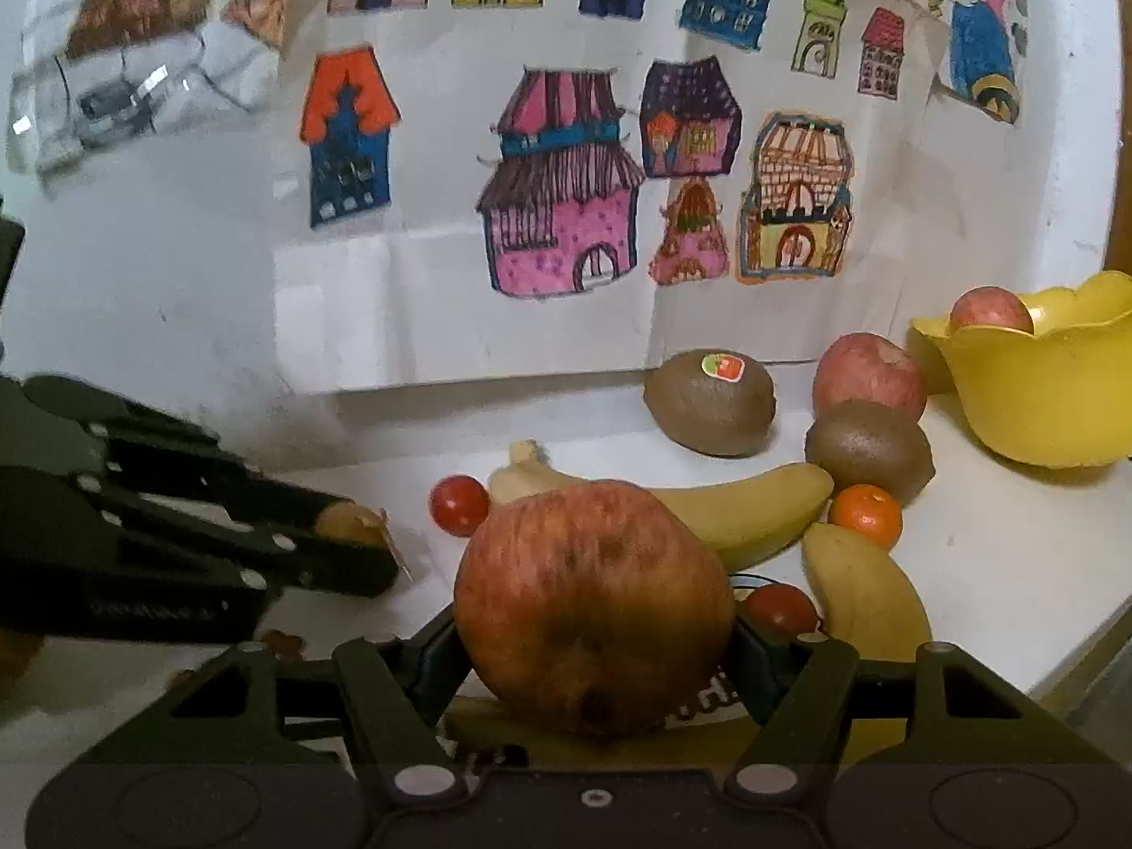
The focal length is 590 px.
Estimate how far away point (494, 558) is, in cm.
11.4
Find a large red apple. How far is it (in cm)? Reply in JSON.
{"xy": [595, 613], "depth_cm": 10.8}
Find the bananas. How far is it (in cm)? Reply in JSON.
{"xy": [747, 512], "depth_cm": 21.3}
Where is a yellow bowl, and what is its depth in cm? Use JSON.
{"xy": [1059, 395], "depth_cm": 24.0}
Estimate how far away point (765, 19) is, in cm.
22.8
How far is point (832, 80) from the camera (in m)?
0.258
